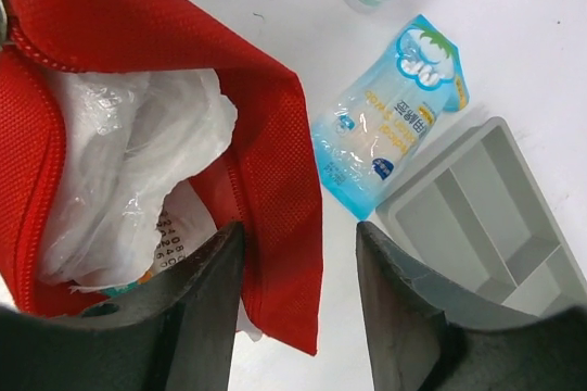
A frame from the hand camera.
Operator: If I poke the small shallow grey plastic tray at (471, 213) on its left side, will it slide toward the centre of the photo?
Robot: no
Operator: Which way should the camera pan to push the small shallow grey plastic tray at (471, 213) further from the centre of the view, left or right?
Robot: left
